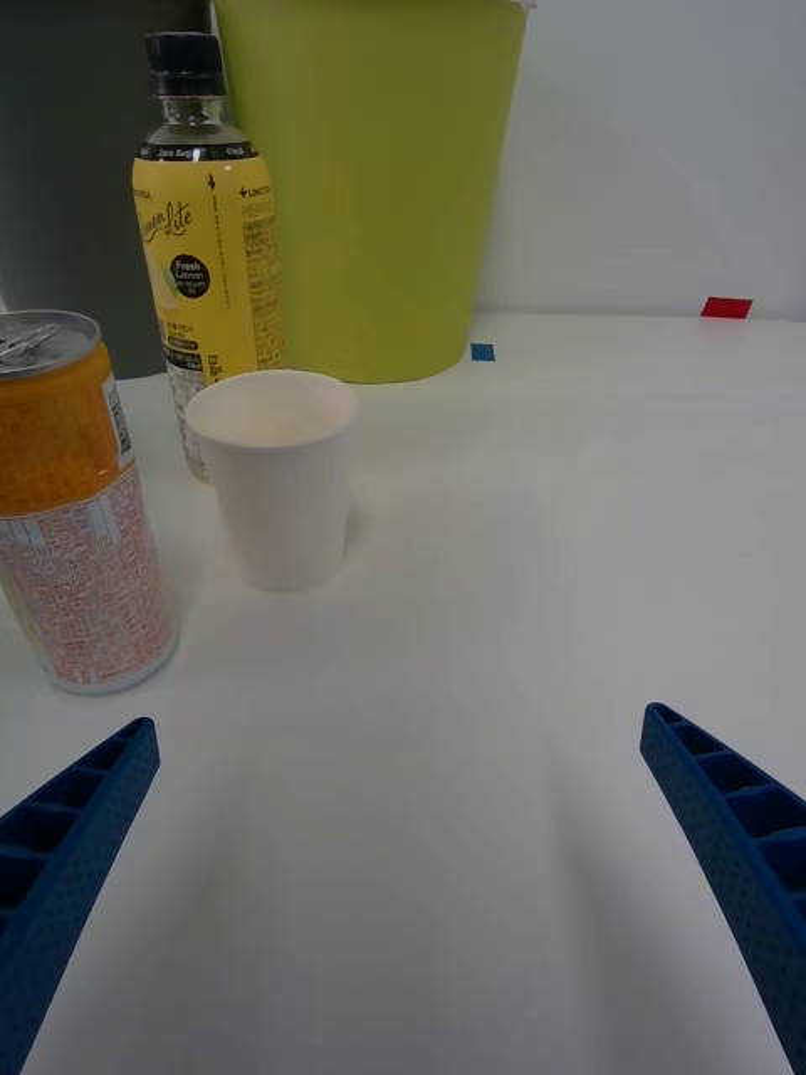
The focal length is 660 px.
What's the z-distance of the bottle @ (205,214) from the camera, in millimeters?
Close to 285 mm.
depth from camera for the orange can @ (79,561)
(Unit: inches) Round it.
Estimated at 8 in.
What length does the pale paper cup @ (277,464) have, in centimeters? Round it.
Best guess, 10 cm.
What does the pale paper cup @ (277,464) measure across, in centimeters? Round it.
Probably around 6 cm.
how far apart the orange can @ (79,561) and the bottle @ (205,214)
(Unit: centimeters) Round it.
Roughly 17 cm.
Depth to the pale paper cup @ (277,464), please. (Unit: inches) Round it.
Around 10 in.
